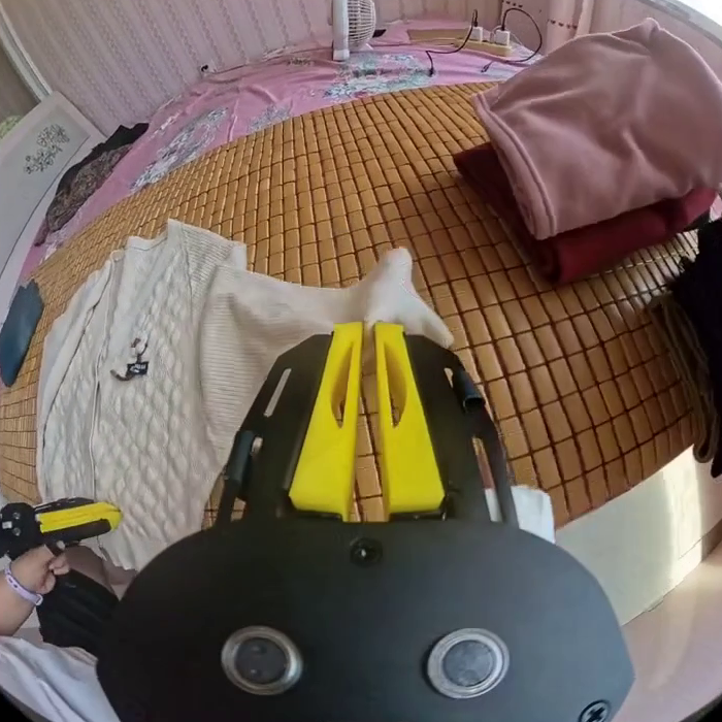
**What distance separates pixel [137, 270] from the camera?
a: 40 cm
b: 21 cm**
a

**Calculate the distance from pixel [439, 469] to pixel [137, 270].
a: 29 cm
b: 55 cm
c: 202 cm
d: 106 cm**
b

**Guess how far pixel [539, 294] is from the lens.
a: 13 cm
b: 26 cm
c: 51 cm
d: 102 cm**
b

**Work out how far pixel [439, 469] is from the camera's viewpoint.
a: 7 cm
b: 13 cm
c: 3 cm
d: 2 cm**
a

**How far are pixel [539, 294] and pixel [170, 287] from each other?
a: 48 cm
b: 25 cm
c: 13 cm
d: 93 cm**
a

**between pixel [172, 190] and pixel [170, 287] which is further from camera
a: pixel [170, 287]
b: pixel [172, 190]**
b

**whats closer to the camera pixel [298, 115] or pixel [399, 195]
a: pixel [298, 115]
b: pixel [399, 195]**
b

